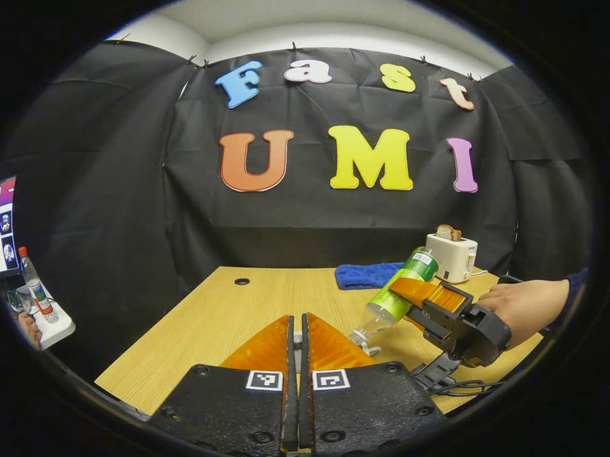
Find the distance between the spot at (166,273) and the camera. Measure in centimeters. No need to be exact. 69cm
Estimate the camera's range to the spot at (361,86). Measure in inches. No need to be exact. 28in
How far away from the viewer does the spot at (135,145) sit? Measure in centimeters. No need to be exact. 52cm
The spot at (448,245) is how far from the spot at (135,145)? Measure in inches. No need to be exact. 49in
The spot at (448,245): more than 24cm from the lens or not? Yes
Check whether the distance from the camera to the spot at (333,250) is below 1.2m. Yes
